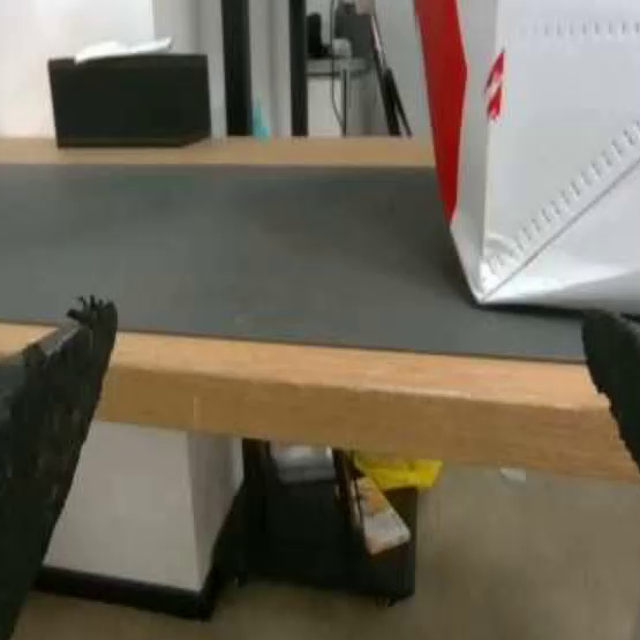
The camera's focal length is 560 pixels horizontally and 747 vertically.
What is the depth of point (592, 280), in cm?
23.6
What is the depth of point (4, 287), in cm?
32.5
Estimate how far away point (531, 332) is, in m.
0.236
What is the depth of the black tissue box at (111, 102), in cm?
79.3
